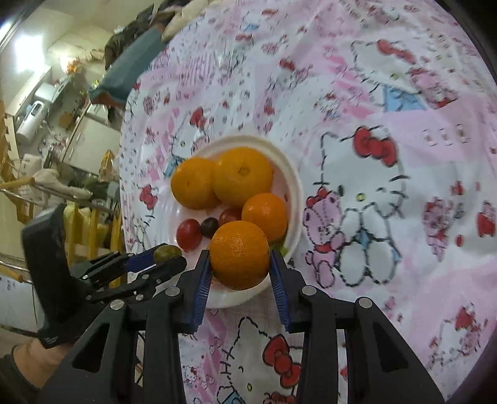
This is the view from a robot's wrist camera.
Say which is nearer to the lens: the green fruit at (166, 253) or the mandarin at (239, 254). The mandarin
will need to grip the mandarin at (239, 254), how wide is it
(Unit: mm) About 36 mm
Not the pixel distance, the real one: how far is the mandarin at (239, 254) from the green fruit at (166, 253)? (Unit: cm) About 11.1 cm
